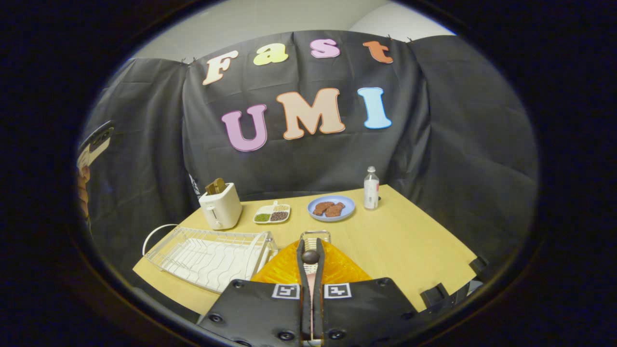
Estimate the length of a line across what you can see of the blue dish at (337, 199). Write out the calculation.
Physical size: about 20.2 cm
Edges: (307, 210), (354, 206)
Size in pixels = sqrt((354 - 307)^2 + (210 - 206)^2) = 47 px
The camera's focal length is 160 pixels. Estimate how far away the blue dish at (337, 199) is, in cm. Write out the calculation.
Distance = focal length * physical size / size in pixels = 160 * 20.2 / 47 = 68.8 cm
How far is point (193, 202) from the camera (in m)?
0.931
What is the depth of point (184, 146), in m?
0.841
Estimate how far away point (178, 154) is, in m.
0.807
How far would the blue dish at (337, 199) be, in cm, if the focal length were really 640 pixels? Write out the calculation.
Distance = focal length * physical size / size in pixels = 640 * 20.2 / 47 = 275.1 cm
